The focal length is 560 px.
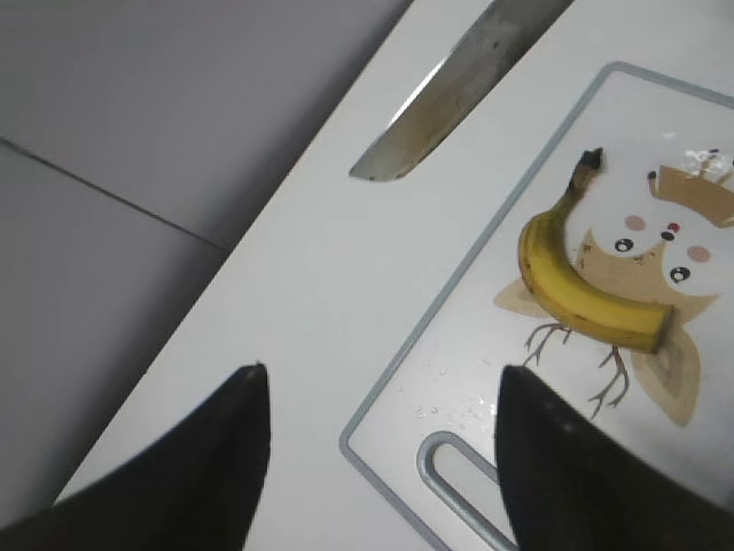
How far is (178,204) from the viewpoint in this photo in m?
0.534

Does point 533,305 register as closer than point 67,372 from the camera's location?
Yes

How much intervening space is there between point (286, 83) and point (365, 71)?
3.06 inches

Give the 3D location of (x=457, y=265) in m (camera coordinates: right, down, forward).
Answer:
(0.069, 0.006, 0.442)

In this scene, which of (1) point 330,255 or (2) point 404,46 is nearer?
(1) point 330,255

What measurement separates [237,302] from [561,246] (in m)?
0.297

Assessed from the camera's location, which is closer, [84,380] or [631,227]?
[631,227]

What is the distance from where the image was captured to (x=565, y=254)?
39.8 centimetres

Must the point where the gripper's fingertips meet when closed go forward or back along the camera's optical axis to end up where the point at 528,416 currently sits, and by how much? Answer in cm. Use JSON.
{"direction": "back", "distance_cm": 2.5}

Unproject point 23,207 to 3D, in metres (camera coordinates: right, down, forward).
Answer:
(-0.264, -0.039, 0.434)

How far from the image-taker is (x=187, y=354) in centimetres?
54.3

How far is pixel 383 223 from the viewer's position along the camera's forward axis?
487 millimetres

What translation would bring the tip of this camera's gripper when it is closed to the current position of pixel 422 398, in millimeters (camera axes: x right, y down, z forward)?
(37, 72, 298)

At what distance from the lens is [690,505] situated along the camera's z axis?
2.77 inches

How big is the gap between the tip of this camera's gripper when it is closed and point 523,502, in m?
0.034

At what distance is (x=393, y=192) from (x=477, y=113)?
9.7 centimetres

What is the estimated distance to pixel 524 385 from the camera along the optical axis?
106 millimetres

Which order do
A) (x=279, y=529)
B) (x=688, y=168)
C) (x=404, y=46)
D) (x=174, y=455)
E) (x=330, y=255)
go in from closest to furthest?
1. (x=174, y=455)
2. (x=688, y=168)
3. (x=279, y=529)
4. (x=330, y=255)
5. (x=404, y=46)

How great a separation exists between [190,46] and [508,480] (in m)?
0.443

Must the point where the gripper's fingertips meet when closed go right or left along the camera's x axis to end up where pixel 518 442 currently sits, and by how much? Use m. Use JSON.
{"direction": "right", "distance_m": 0.024}

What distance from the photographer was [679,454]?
1.110ft

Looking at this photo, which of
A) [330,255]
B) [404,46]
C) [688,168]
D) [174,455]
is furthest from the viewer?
[404,46]

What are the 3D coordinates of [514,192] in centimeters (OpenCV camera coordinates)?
(11.2, -5.1, 43.6)

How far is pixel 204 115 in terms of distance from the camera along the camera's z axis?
1.641ft

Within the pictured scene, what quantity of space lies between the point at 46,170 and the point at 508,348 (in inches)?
14.57

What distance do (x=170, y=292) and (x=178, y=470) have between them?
0.533m

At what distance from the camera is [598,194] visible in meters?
0.407
